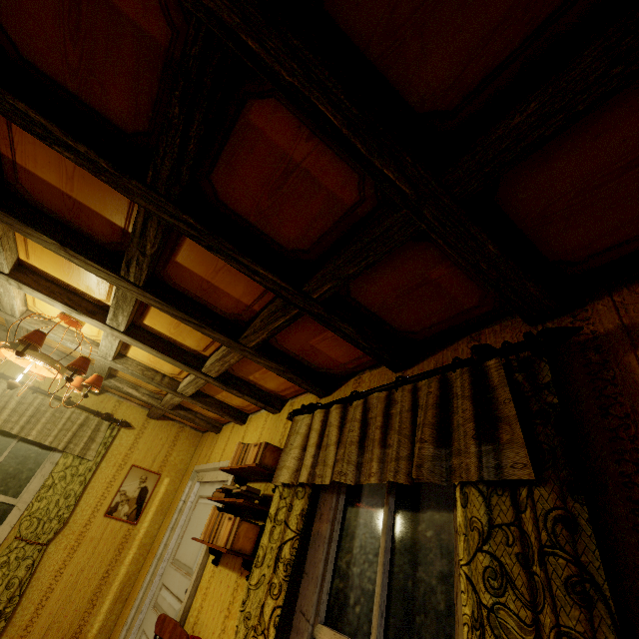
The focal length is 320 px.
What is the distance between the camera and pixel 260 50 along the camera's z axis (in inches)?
36.4

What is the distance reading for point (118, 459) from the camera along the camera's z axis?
173 inches

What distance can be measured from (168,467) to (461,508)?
469 cm

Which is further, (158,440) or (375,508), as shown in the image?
(158,440)

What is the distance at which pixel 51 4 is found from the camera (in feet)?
3.49

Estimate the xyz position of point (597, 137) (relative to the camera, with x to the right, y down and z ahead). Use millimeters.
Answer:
(867, -568, 996)

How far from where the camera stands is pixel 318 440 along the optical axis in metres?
2.04

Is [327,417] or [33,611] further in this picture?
[33,611]

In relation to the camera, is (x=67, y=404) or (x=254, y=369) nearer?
(x=254, y=369)

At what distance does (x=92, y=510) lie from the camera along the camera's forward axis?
4.04 metres

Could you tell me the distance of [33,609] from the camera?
11.4 ft

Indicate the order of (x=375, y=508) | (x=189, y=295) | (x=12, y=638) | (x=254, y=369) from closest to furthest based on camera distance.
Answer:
1. (x=375, y=508)
2. (x=189, y=295)
3. (x=254, y=369)
4. (x=12, y=638)

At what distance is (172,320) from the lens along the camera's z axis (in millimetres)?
2551

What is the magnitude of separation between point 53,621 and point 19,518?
117cm

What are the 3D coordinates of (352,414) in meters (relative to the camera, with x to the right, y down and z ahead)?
(0.20, 0.57, 1.90)

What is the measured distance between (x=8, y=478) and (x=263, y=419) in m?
3.18

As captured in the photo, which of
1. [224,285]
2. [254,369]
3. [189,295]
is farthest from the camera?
[254,369]

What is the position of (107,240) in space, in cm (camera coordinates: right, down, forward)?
(-130, -49, 195)

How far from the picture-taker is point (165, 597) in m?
3.23

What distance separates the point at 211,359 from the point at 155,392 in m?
1.90

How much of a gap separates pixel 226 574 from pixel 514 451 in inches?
98.0

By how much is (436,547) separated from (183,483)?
4.26 meters

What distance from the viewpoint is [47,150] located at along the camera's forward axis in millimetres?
1534
